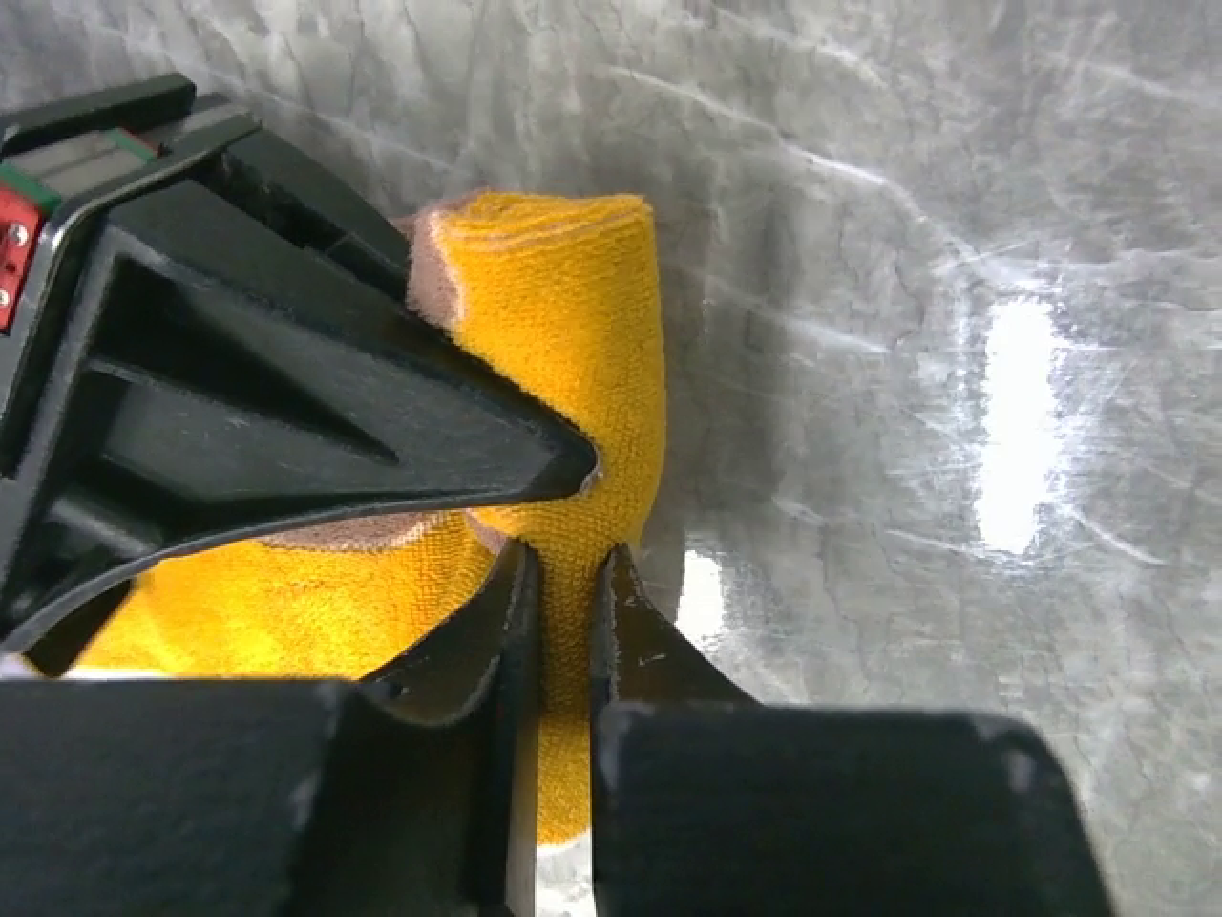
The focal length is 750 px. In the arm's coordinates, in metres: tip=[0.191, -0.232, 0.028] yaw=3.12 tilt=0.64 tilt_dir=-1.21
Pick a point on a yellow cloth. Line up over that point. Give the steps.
Yellow cloth: pixel (548, 277)
Spot straight below the gripper: (578, 552)
Offset right in the image ~ 0.003 m
Offset up in the image ~ 0.054 m
Image right, in the arm's axes = (cos(yaw), sin(yaw)) = (cos(3.12), sin(3.12)) = (-1.000, 0.022)
Image up, in the arm's axes = (-sin(yaw), cos(yaw)) = (-0.022, -1.000)
Move = offset right * image right + offset up * image up = 0.003 * (-1.000, 0.022) + 0.054 * (-0.022, -1.000) = (-0.004, -0.054) m
Goal = tip + move = (0.191, -0.232) + (-0.004, -0.054) = (0.187, -0.286) m
Distance to move = sqrt((-0.004)**2 + (-0.054)**2) = 0.054 m
Already lined up (within 0.02 m)? 0.054 >= 0.02, so no
